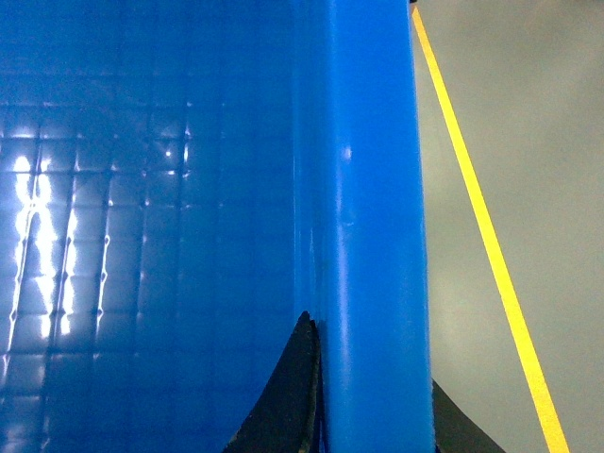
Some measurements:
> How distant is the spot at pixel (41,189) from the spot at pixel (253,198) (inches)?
4.8 inches.
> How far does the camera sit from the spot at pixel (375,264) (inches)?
2.5 inches.
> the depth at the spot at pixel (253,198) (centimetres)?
21.8 centimetres.
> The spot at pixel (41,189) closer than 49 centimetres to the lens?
Yes.
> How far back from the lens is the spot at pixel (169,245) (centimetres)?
21.3 centimetres.
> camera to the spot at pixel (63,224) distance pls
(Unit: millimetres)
214 millimetres.
